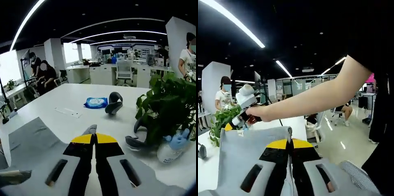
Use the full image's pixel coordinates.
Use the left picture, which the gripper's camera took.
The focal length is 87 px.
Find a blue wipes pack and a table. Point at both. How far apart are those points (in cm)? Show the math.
Blue wipes pack: at (95, 102), depth ≈ 64.9 cm
Table: at (78, 96), depth ≈ 85.0 cm
Gap across the image ≈ 16.0 cm
Depth gap = 85.0 - 64.9 = 20.1 cm
Distance = √(gap across the image² + depth gap²) = √(16.0² + 20.1²) = 25.7 cm
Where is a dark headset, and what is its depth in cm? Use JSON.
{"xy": [114, 103], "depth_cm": 46.5}
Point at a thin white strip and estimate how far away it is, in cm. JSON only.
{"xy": [67, 110], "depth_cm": 63.4}
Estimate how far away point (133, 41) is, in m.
4.921
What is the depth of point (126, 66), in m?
2.351
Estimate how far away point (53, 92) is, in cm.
105.8
